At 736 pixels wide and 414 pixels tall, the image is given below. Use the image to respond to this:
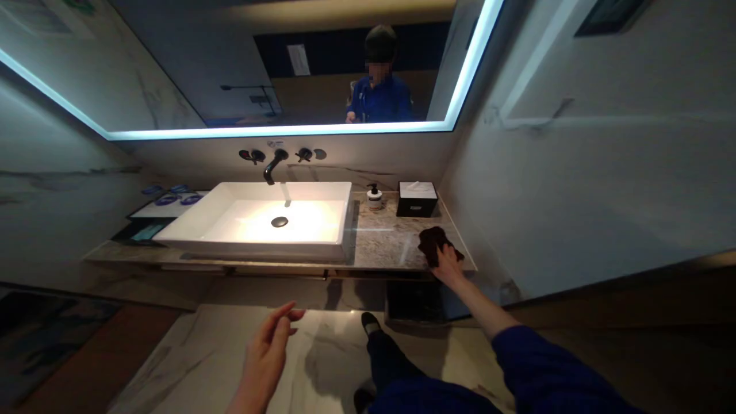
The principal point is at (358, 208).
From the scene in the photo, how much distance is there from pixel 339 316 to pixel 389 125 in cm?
139.6

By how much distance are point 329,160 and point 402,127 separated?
347 mm

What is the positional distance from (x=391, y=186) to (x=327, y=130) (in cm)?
45.5

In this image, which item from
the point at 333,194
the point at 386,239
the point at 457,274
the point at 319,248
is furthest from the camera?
the point at 333,194

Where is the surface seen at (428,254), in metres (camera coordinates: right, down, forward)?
(0.192, 0.166, 0.499)

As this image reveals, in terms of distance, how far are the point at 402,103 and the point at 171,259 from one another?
1.661 meters

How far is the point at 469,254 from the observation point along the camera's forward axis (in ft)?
2.079

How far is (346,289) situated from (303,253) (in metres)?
0.865

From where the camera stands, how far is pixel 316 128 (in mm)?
714

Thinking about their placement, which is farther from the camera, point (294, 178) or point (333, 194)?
point (294, 178)

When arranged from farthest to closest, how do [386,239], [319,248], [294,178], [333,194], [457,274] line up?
[294,178] → [333,194] → [386,239] → [319,248] → [457,274]

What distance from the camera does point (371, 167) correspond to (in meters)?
0.864

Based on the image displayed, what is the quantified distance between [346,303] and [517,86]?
1.559 meters

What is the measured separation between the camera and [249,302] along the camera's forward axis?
1.365 metres

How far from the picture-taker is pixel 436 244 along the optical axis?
0.533m

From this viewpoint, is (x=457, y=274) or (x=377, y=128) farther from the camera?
(x=377, y=128)

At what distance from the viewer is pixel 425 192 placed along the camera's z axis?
0.719 metres

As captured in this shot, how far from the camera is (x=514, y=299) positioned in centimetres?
43.6

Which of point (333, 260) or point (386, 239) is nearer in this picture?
point (333, 260)

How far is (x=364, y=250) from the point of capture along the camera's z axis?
68.0 centimetres

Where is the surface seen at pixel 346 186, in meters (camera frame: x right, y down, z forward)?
(-0.051, -0.129, 0.784)

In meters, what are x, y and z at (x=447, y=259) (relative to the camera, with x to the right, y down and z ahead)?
(0.245, 0.186, 0.502)

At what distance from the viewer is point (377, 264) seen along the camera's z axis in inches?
24.96
